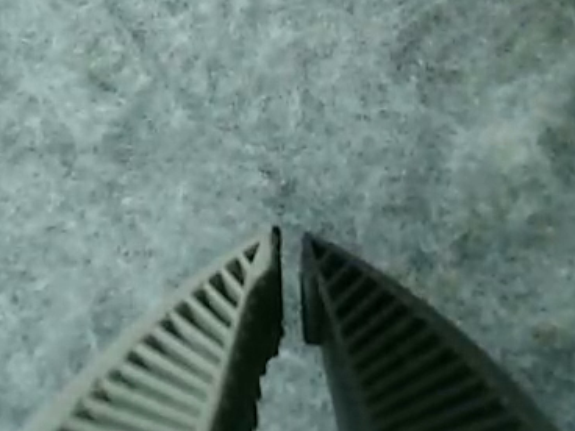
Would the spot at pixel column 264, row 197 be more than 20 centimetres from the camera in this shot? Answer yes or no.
No
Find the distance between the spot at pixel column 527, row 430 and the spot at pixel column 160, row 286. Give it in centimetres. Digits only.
8.8
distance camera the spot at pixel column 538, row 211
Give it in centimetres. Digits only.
14.1
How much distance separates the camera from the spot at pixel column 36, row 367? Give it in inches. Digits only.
6.1
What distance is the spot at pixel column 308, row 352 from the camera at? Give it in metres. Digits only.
0.144
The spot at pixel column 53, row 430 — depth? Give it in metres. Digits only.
0.091
